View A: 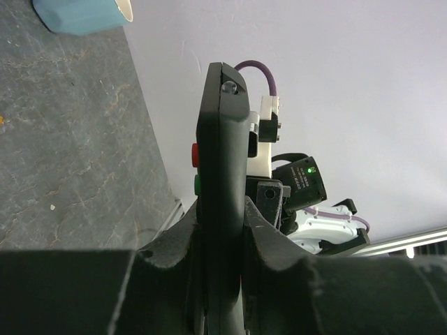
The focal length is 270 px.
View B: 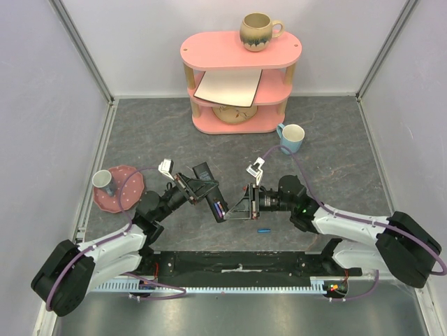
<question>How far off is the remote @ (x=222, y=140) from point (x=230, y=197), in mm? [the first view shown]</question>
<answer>Approx. 19 millimeters.</answer>
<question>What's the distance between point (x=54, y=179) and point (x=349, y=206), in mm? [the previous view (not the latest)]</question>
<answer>Approx. 489 millimeters.</answer>
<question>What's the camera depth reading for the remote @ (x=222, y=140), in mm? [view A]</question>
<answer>Approx. 78 millimeters.</answer>
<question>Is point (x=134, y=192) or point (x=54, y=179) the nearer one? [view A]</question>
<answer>Point (x=54, y=179).</answer>
